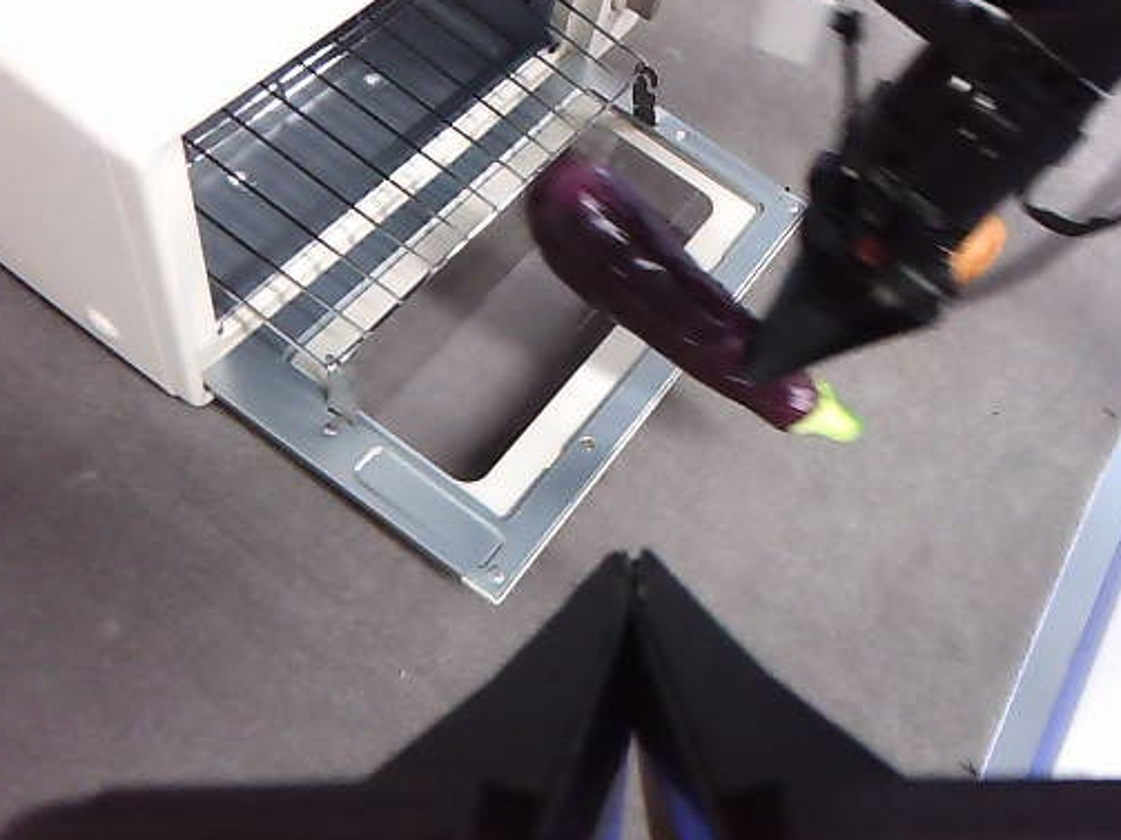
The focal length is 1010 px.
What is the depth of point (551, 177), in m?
0.379
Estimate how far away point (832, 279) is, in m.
0.358
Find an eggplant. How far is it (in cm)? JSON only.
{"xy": [605, 241], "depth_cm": 37.7}
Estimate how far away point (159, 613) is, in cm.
42.9
